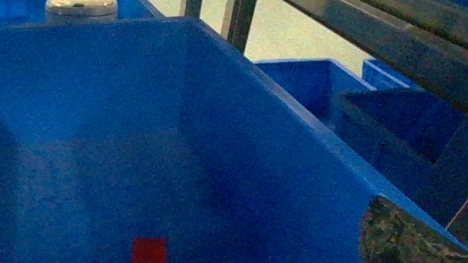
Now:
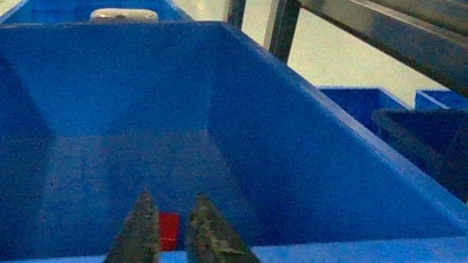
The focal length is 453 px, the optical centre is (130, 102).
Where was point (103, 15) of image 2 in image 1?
[59, 4]
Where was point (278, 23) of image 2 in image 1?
[238, 3]
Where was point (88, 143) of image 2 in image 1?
[56, 151]
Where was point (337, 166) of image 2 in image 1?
[335, 199]
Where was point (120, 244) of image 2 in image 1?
on the gripper
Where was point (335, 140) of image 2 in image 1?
[333, 172]
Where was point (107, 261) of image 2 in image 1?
on the gripper
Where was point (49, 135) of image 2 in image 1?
[12, 144]
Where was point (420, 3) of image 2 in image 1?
out of view
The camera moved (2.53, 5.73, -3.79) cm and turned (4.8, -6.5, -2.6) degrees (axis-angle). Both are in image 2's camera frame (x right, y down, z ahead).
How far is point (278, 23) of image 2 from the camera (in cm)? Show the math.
Same point in image 1: (238, 3)
Lens distortion: small
With the camera's turn undone = (238, 3) rotated by (-4.8, 6.5, 2.6) degrees = (296, 46)
Parallax in y = 46 - 23 = 23 px
Pixels from centre = 46 - 102 = -56 px
Depth = (focal length · move down - pixels from centre · move ahead) / parallax = (453 · 5.73 - (-56) · (-3.79)) / 23 = (2595.69 - 212.24) / 23 = 2383.45 / 23 = 103.6 cm
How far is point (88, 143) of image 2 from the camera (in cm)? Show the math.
Same point in image 1: (56, 151)
Lens distortion: small
With the camera's turn undone = (56, 151) rotated by (-4.8, 6.5, 2.6) degrees = (104, 187)
Parallax in y = 187 - 143 = 44 px
Pixels from centre = 187 - 102 = 85 px
Depth = (focal length · move down - pixels from centre · move ahead) / parallax = (453 · 5.73 - 85 · (-3.79)) / 44 = (2595.69 - (-322.15)) / 44 = 2917.84 / 44 = 66.3 cm
